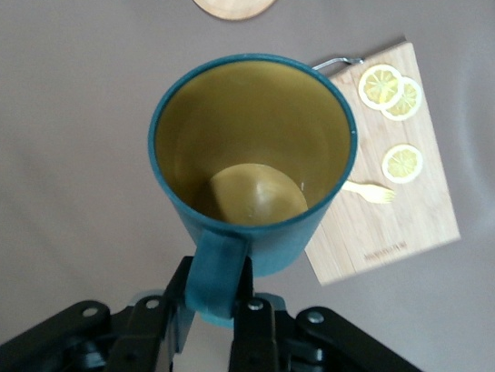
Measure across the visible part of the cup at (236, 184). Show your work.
Real size ≈ 7.2 cm
Edges: (171, 201), (355, 155)
Apparent size = sqrt((355 - 171)^2 + (201 - 155)^2) = 190 px
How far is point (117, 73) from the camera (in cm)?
48.4
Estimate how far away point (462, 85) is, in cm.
48.3
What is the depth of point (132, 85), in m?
0.491
